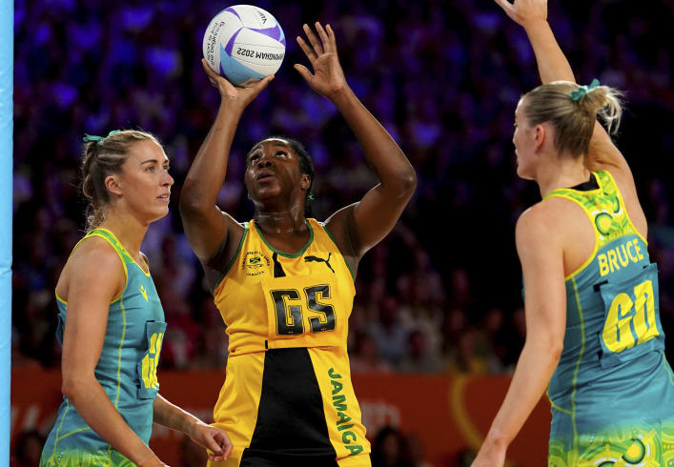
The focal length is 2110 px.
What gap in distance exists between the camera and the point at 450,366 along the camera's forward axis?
18.3m

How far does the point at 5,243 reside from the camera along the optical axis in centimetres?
812

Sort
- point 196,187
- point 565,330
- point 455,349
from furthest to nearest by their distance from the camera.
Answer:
point 455,349 → point 196,187 → point 565,330

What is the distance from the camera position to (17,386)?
1428 centimetres

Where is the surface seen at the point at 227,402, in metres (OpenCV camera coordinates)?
(-0.43, 0.66, 8.16)

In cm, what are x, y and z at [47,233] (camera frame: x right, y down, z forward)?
(-255, 0, 1846)

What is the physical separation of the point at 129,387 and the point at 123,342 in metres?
0.16

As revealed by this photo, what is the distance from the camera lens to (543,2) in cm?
834

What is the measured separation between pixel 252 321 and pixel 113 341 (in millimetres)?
1145

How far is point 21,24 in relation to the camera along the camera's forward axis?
23276 mm

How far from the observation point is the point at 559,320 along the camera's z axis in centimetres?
614

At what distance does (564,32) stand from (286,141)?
61.1ft

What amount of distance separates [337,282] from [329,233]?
439 mm

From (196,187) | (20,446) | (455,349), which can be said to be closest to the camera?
(196,187)

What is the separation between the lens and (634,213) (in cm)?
691

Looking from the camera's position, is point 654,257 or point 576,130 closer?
point 576,130

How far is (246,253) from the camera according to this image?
8.49 meters

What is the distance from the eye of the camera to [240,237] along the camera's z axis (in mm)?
8556

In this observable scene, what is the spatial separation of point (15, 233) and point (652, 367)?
12.7 metres

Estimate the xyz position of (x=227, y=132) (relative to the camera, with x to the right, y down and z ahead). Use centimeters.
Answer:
(-43, -40, 833)

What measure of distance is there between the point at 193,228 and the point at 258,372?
2.07 feet

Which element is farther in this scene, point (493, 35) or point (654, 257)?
point (493, 35)

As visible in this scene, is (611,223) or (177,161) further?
(177,161)
